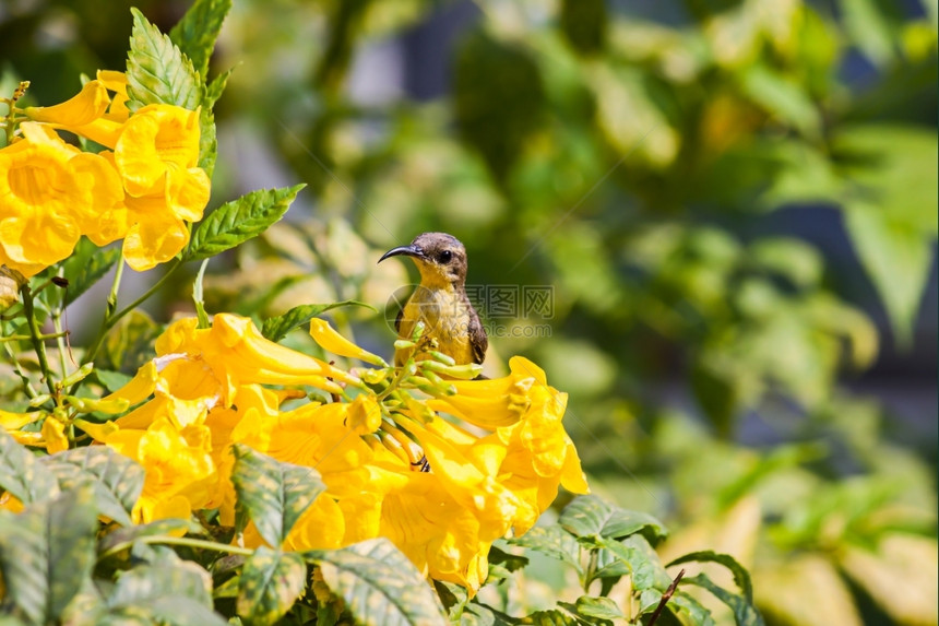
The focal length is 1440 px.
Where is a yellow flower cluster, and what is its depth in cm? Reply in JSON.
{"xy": [348, 445], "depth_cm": 48.8}
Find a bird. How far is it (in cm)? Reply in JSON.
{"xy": [440, 300], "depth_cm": 67.0}
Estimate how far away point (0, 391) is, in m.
0.581
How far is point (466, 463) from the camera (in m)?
0.498
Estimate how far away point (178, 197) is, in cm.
50.3
